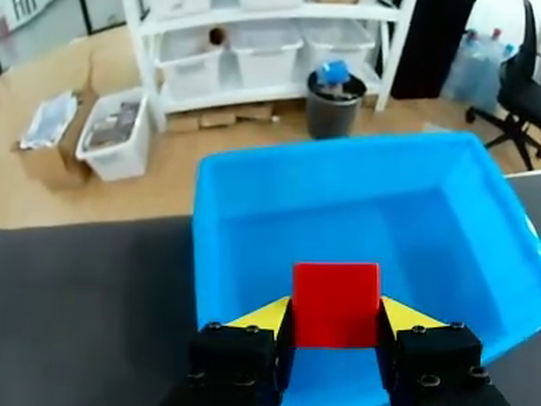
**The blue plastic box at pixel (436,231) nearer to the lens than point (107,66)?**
Yes.

